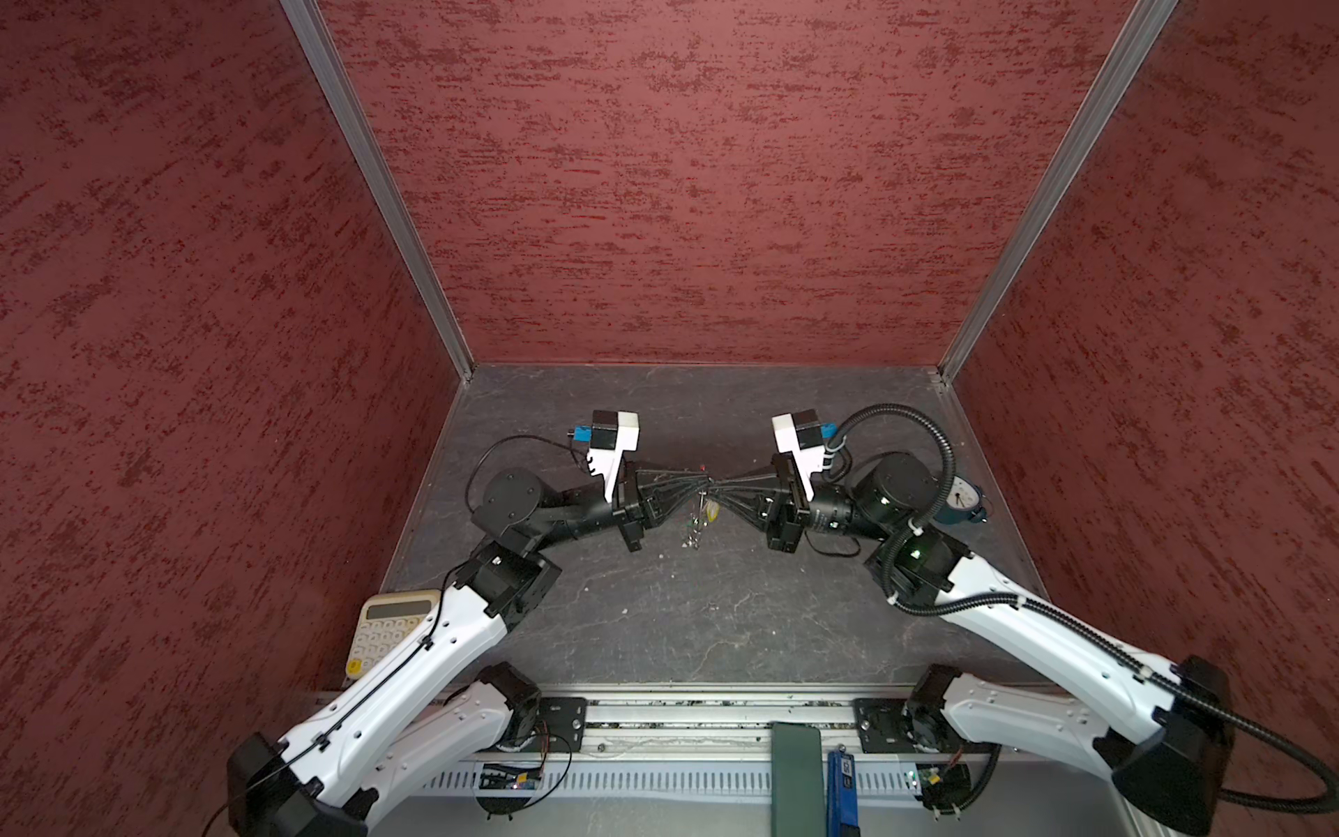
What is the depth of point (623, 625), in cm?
85.3
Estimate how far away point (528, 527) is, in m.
0.48
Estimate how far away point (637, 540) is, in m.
0.53
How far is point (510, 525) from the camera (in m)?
0.47
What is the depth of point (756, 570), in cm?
91.4
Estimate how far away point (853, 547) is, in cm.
61.7
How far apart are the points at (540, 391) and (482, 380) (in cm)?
14.8
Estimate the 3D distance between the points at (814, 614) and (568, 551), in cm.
45.4
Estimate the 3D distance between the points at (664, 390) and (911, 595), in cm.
77.2
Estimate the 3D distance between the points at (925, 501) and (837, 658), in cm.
46.4
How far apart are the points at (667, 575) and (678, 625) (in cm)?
8.9
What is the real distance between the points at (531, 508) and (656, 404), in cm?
71.0
